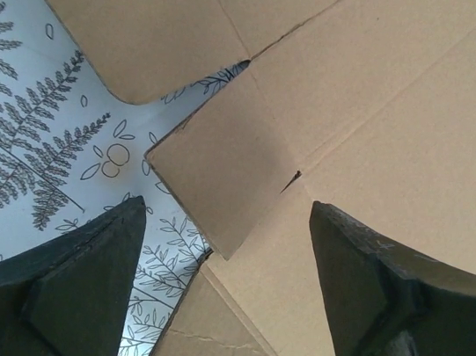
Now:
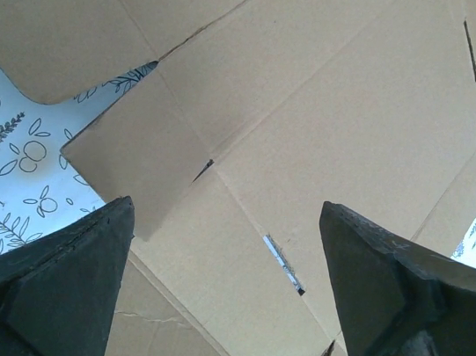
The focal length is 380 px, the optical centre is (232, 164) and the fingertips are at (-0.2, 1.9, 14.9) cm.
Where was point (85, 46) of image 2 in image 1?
[177, 42]
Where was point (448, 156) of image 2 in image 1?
out of view
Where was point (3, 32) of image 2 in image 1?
[96, 24]
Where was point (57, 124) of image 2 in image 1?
[142, 126]
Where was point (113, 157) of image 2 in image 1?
[198, 165]
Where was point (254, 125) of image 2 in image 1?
[347, 134]
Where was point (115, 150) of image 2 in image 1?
[200, 157]
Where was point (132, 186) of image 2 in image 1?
[216, 198]
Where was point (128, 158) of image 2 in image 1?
[213, 166]
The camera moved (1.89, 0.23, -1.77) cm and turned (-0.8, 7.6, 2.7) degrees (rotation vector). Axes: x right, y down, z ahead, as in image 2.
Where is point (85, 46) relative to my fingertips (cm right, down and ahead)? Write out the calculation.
In image 1: (177, 42)
Lens distortion: small
Corrected for the turn = (177, 42) rotated by (0.8, -7.6, -2.7) degrees = (118, 36)
Shift in x = 118 - 85 = 33 px
Pixels from centre = 118 - 232 = -114 px
Depth = (focal length * move right - pixels from centre * move ahead) / shift = (380 * 1.89 - (-114) * (-1.77)) / 33 = (718.2 - 201.78) / 33 = 516.42 / 33 = 15.6 cm
Right of the camera = (x - centre x) * depth / focal length = (85 - 232) * 15.6 / 380 = -6.0 cm
Down from the camera = (y - centre y) * depth / focal length = (46 - 164) * 15.6 / 380 = -4.8 cm
From the fingertips = (right, down, depth) - fingertips = (-6.0, -4.8, 15.6) - (-0.2, 1.9, 14.9) = (-5.8, -6.7, 0.7) cm
Would closing now pinch that exact spot? no
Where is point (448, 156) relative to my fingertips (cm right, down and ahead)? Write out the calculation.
In image 1: out of view, so can't triangulate
Estimated depth: about 33.1 cm
Right of the camera: about 19.0 cm
Down from the camera: about -0.7 cm
From the fingertips = (right, down, depth) - fingertips = (19.0, -0.7, 33.1) - (-0.2, 1.9, 14.9) = (19.2, -2.6, 18.2) cm
Would closing now pinch that exact spot? no
